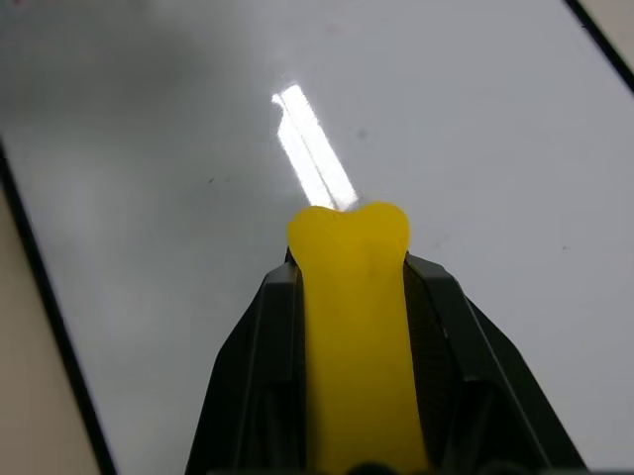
Say the depth of the surface at x=359, y=303. Use centimetres.
~8.7cm
Estimate the real-world distance between the surface at x=475, y=354 and the surface at x=455, y=458. Use centimetres.
~1.9cm
Depth of the surface at x=463, y=316 from the viewer (centimetres)?
~7.0cm
What distance is the surface at x=325, y=318 from the camera at (centimetres)?
~8.6cm
How far is the surface at x=393, y=430 from where the picture was taken (centimetres)?
~7.5cm
Is the surface at x=455, y=458 or the surface at x=596, y=47 the nearer one?
The surface at x=455, y=458
distance from camera to the surface at x=475, y=354 (centimetres)?
~6.4cm
Estimate how far the surface at x=325, y=318 lies from the surface at x=393, y=430 in the physical scene. Use centimetres.
~2.6cm
